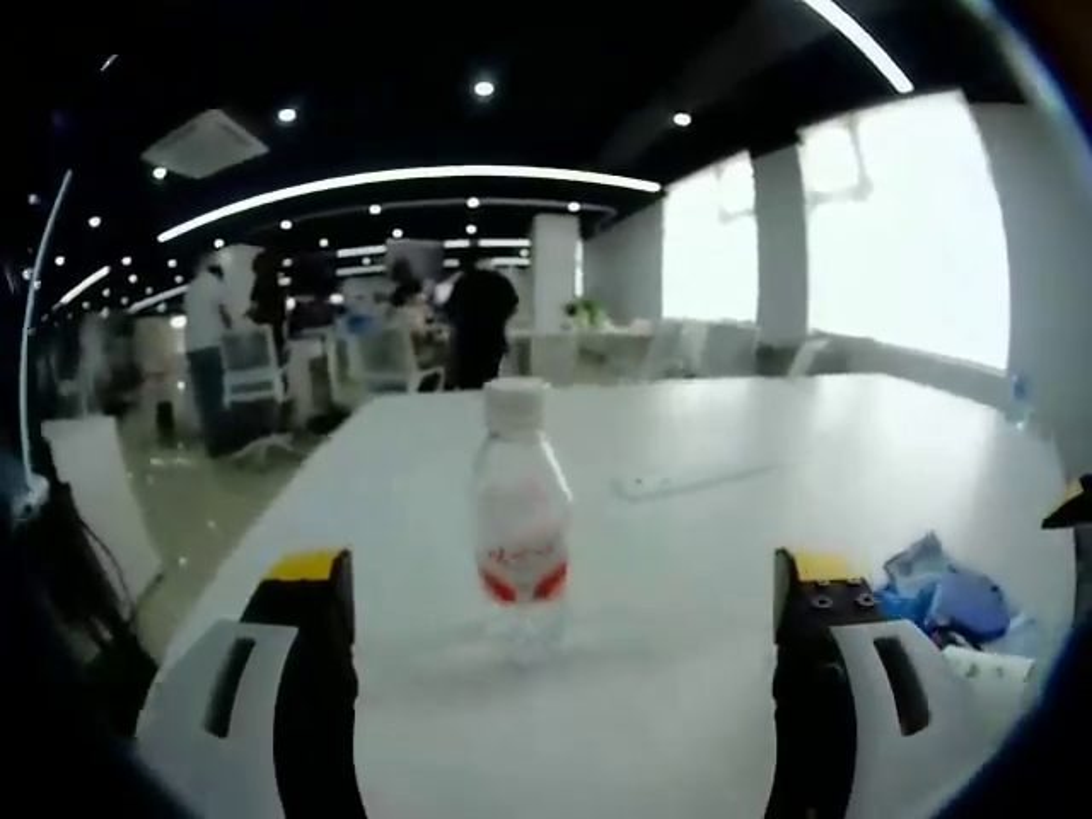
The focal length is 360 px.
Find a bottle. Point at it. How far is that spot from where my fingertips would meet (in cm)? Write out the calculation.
Where the fingertips would meet: at (553, 539), depth ~ 12.4 cm
Bottle: at (521, 490), depth ~ 16.4 cm
Forward = object depth - fingertip depth = 16.4 - 12.4 = 4.0 cm
Right of the fingertips ~ -1.6 cm
Down from the fingertips ~ -0.8 cm
Straight-line distance = sqrt(forward**2 + right**2 + down**2) = sqrt(4.0**2 + (-1.6)**2 + (-0.8)**2) = 4.4 cm
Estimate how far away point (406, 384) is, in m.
2.188
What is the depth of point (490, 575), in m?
0.166
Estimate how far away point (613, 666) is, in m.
0.184
